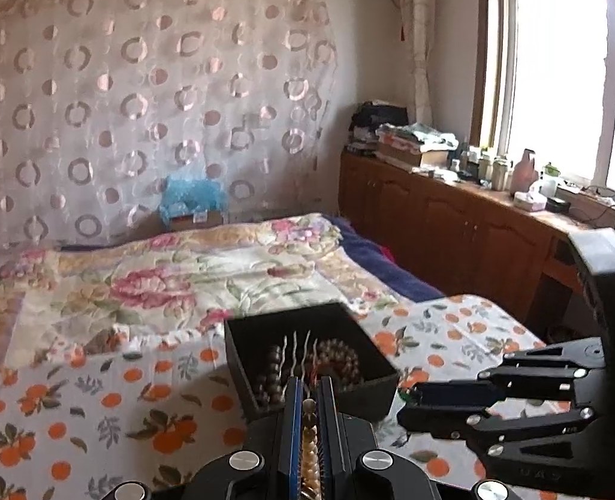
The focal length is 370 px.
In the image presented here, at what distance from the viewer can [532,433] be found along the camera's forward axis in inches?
5.51

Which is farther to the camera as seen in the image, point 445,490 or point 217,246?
point 217,246

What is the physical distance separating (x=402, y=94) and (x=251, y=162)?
1.080 meters

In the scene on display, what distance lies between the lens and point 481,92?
1.793 meters

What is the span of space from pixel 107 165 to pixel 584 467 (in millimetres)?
2170

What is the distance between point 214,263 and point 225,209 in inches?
36.76

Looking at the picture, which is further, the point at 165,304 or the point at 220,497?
the point at 165,304

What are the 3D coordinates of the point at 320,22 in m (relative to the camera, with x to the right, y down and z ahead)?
(0.077, -1.436, 1.997)

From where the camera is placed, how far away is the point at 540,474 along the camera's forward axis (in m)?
0.116

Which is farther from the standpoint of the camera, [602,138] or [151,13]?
[151,13]

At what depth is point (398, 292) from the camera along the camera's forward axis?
1.133 meters

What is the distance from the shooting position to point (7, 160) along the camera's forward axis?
1.490m

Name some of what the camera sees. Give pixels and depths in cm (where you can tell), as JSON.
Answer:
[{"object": "sheer circle-patterned curtain", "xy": [130, 116], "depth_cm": 176.8}, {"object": "bright wood-framed window", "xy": [609, 98]}, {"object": "floral-quilted bed", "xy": [166, 284], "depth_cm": 111.5}]

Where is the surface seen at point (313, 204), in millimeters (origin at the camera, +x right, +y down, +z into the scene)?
(37, -301, 2436)

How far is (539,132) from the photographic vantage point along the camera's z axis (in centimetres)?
166.8

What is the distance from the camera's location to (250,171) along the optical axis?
86.07 inches

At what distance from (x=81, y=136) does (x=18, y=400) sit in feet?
6.047

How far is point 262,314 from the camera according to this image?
36.6 cm
